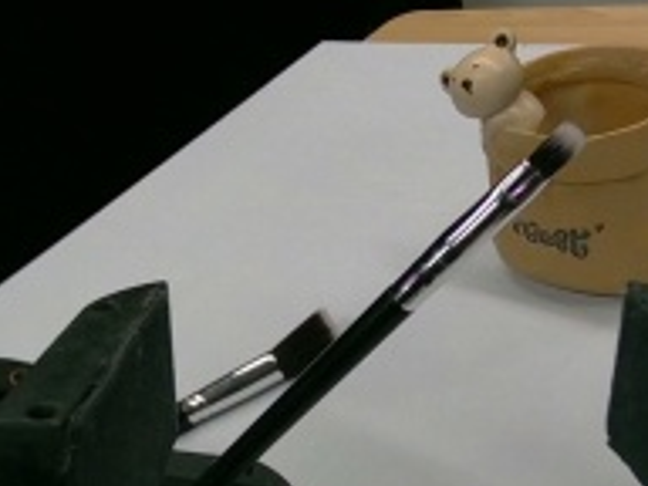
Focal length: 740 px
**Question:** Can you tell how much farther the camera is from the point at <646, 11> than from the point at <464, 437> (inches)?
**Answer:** 10.1 inches

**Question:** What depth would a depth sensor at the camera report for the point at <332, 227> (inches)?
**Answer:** 16.0 inches

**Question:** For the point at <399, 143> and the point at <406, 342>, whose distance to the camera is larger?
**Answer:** the point at <399, 143>

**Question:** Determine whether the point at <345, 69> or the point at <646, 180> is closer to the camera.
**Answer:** the point at <646, 180>

